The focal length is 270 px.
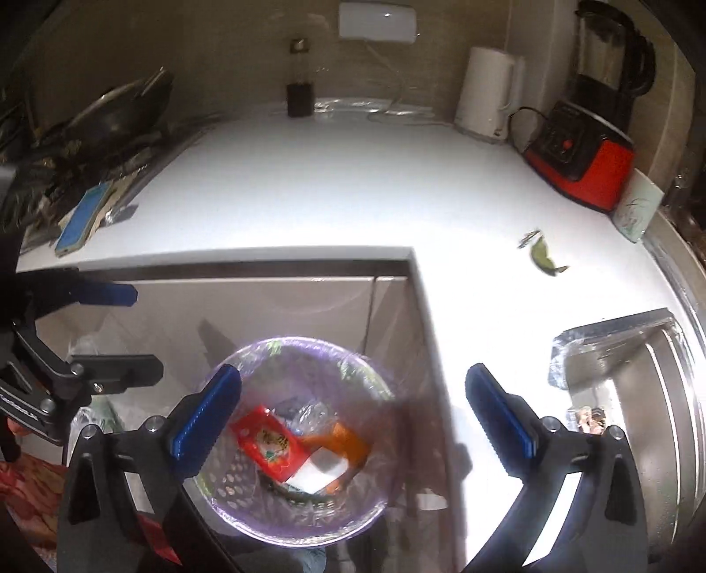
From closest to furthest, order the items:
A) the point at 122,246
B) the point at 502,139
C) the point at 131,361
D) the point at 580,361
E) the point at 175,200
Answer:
1. the point at 131,361
2. the point at 580,361
3. the point at 122,246
4. the point at 175,200
5. the point at 502,139

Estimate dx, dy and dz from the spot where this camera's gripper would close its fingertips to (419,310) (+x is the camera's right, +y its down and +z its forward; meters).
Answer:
(0.054, -0.020, 0.092)

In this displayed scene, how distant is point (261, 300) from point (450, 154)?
0.418 metres

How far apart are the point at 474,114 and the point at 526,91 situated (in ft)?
0.552

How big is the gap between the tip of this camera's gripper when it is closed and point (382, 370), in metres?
0.220

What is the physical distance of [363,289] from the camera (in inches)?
12.35

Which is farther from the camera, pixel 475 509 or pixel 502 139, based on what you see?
pixel 502 139

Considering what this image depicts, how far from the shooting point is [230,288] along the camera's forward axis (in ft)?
0.983

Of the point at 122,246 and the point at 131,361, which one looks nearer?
the point at 131,361

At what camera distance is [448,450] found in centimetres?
14.5

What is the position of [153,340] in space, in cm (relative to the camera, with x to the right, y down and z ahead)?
(-35.2, 8.8, 38.2)

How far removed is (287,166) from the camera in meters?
0.368

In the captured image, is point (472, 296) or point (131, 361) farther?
point (472, 296)

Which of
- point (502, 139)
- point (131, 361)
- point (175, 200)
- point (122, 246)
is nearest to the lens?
point (131, 361)

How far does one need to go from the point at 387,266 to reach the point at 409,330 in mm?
79

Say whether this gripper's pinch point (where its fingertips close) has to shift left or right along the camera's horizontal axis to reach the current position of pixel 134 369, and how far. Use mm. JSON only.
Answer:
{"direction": "left", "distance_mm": 108}

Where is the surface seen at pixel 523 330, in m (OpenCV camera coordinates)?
(0.143, 0.033, 0.193)

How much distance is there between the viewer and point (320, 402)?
427mm

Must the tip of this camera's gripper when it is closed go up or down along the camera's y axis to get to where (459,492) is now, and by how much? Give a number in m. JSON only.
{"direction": "down", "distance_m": 0.085}

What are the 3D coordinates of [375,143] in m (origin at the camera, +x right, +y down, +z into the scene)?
(0.043, -0.268, 0.445)

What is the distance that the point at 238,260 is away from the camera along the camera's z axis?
25.5 centimetres

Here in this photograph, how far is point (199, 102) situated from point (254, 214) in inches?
24.53

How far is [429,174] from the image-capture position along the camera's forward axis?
0.367 meters

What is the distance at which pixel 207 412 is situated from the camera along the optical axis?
0.076 m

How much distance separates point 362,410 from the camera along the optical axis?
1.079ft

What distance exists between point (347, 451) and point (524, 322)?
356 millimetres

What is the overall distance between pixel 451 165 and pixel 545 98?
383 millimetres
